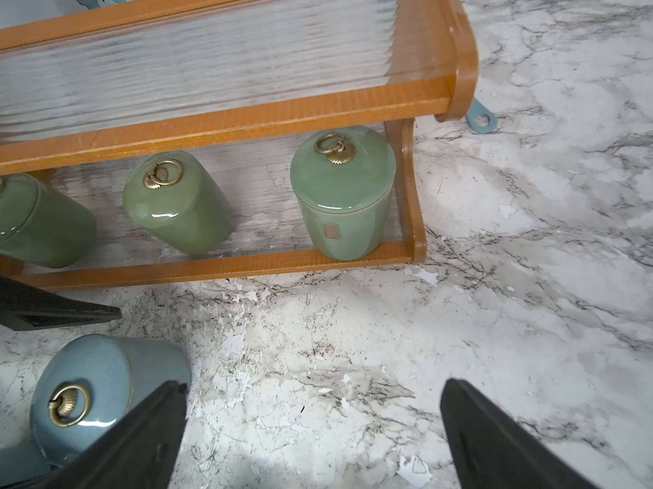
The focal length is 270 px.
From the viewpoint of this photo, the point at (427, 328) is 0.263 m away.
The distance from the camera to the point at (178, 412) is 0.090 m.
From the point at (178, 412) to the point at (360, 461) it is 0.198 m.
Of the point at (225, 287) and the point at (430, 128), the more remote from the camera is the point at (430, 128).
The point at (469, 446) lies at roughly 0.084 m from the camera.
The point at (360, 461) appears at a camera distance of 0.231 m.
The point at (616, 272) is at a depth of 0.269 m.
